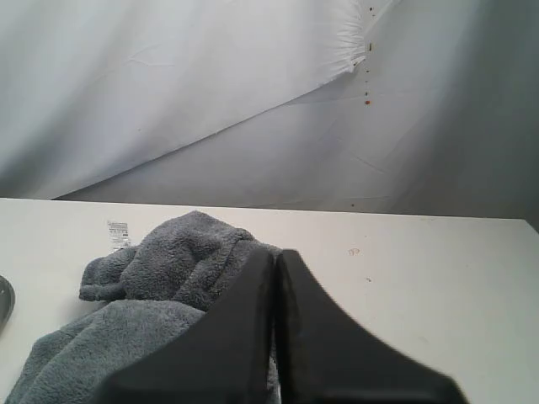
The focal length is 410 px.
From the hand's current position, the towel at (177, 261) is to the left.
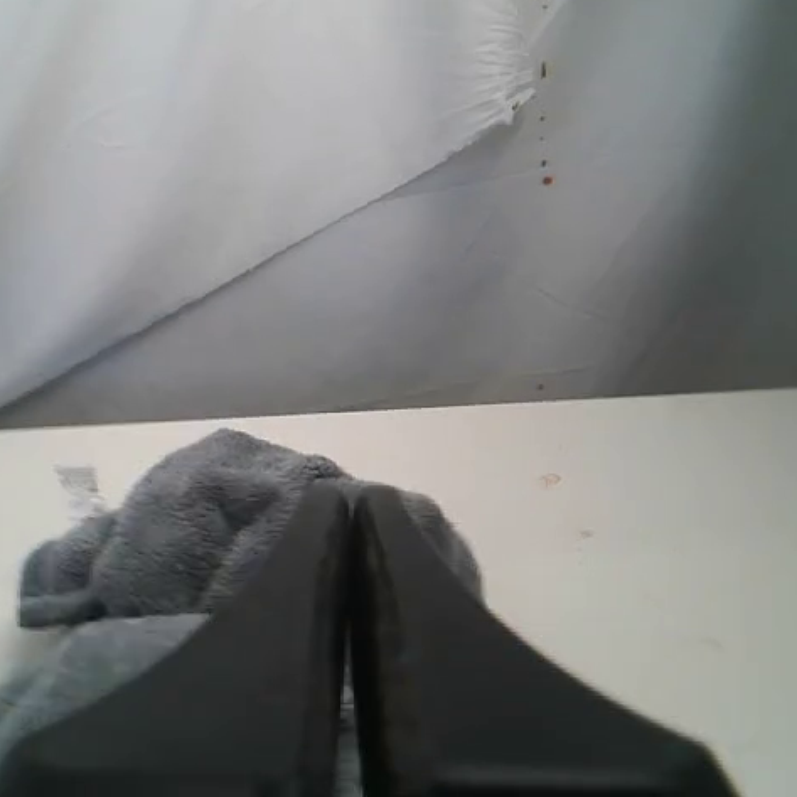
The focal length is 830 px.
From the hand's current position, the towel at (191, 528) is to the left.
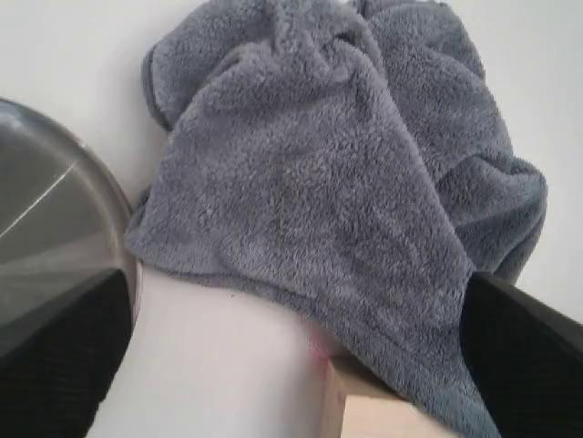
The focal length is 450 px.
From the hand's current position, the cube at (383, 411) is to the right.
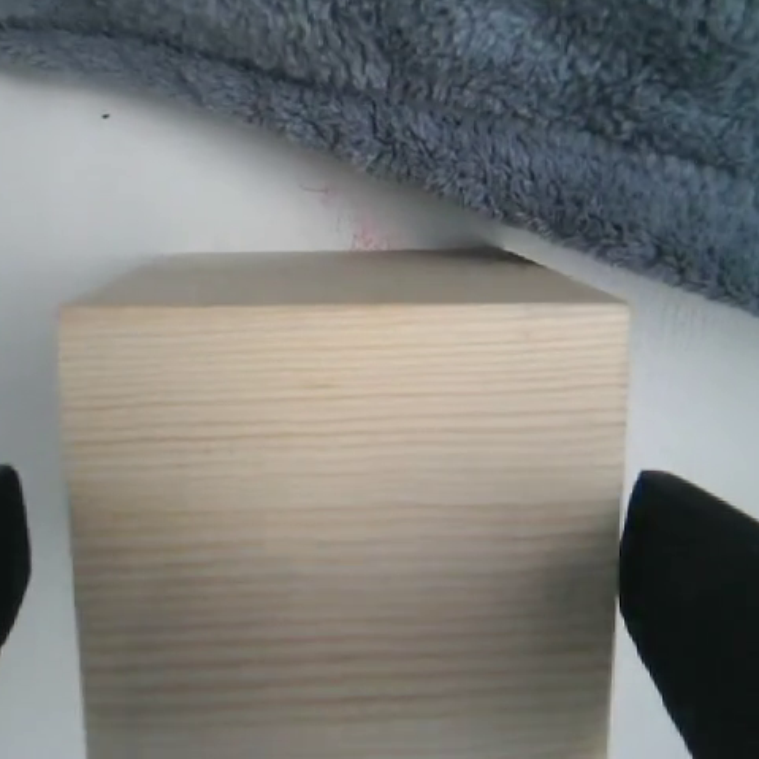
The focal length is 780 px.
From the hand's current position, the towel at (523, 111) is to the right.
